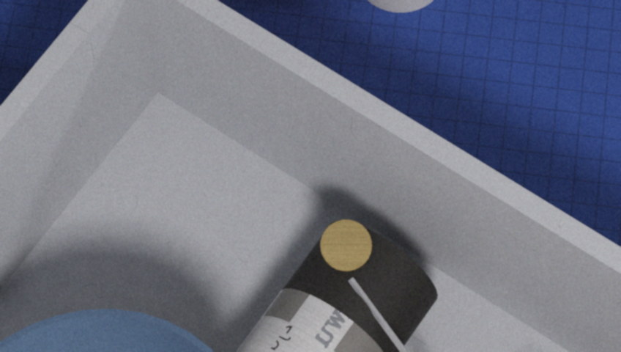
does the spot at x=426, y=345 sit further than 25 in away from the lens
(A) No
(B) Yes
B
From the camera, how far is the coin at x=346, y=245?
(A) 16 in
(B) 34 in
B
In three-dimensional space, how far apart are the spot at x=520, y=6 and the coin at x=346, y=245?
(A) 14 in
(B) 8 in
B
